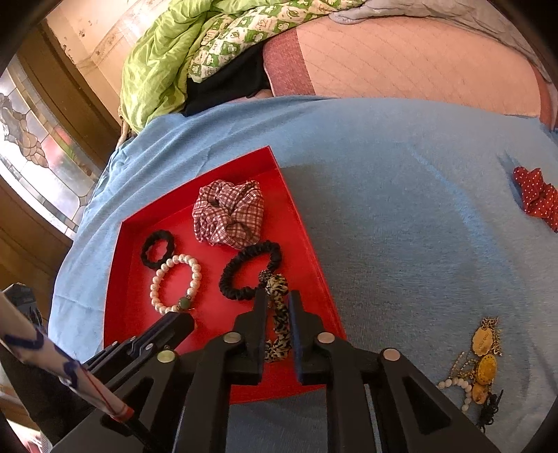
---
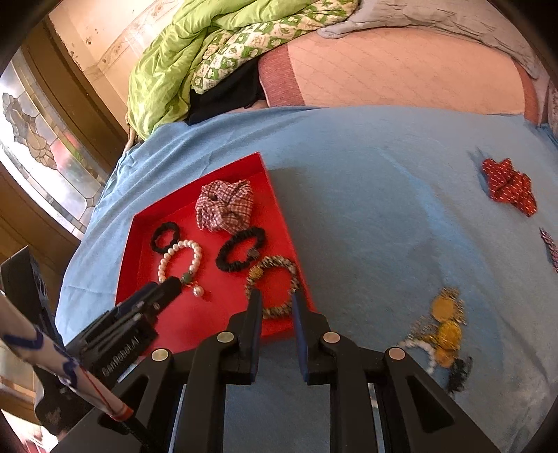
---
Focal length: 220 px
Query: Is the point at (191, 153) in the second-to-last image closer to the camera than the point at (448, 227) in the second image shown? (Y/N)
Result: N
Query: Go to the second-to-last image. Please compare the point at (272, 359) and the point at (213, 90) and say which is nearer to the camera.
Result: the point at (272, 359)
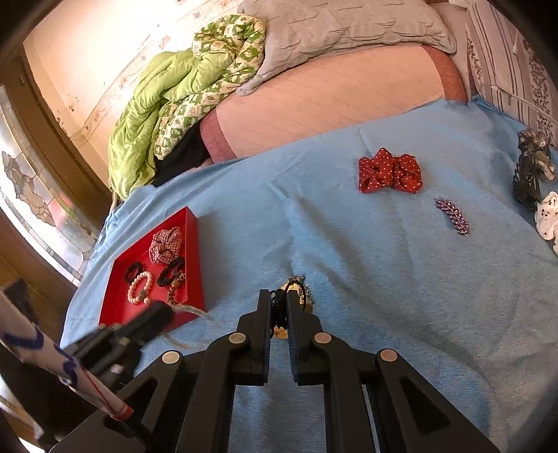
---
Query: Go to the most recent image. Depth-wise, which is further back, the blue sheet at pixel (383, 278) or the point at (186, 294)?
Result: the point at (186, 294)
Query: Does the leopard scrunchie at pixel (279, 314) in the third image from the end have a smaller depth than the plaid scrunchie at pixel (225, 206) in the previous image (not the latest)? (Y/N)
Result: Y
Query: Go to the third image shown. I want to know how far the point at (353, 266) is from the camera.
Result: about 8.2 inches
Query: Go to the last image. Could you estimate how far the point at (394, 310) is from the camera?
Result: about 6.3 inches
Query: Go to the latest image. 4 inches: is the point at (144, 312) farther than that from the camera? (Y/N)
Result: Y
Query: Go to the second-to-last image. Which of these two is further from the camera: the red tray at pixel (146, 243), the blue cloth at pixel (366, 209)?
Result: the red tray
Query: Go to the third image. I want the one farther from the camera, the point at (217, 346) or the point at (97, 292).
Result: the point at (97, 292)
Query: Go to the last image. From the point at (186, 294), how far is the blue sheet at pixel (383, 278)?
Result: about 8.5 inches
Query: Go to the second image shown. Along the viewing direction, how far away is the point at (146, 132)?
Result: about 20.6 inches
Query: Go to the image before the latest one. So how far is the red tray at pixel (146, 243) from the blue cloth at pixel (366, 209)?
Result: about 12.7 inches
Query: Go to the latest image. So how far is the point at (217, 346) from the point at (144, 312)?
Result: about 4.1 inches
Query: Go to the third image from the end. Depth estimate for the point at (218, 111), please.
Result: about 14.8 inches
